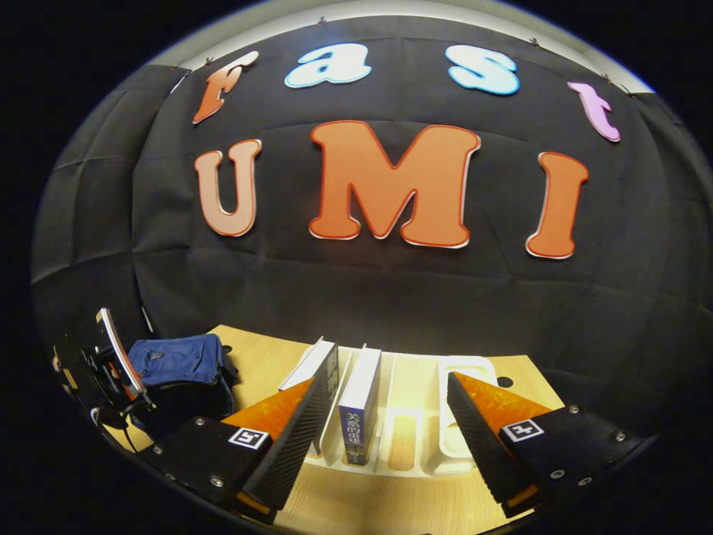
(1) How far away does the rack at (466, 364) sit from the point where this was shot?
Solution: 36.2 cm
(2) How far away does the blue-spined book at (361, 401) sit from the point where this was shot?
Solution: 22.2 cm
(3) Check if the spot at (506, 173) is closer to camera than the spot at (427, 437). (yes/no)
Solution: no
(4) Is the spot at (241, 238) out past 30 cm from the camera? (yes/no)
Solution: yes
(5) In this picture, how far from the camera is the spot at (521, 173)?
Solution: 39.8 cm
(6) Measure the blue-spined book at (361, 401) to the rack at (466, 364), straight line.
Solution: 23.9 cm
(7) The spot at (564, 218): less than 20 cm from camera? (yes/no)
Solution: no
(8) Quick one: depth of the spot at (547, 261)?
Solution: 45.7 cm
